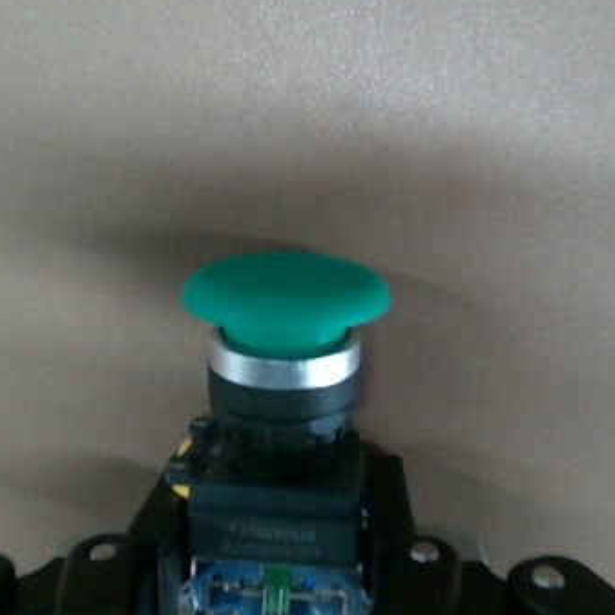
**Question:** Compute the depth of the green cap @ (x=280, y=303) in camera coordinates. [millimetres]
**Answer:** Depth: 125 mm.

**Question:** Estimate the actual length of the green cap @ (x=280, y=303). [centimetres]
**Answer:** Somewhere around 3.7 cm.

